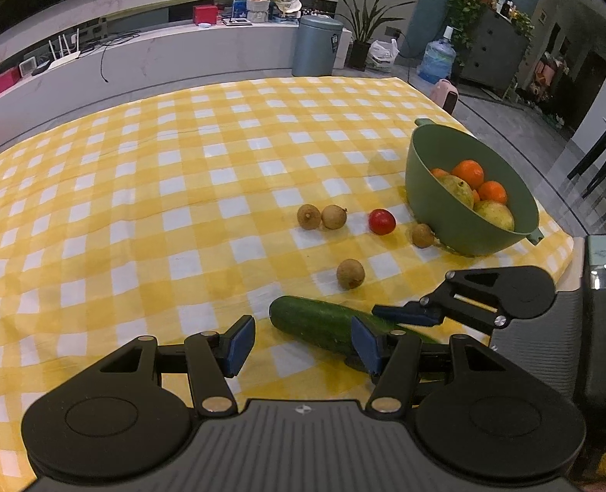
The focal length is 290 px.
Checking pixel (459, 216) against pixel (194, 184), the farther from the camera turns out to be pixel (194, 184).
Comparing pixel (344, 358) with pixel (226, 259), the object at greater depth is pixel (226, 259).
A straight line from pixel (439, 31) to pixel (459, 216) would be 112.2 inches long.
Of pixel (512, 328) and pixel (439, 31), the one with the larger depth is pixel (439, 31).
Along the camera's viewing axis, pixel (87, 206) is 10.8 inches out.
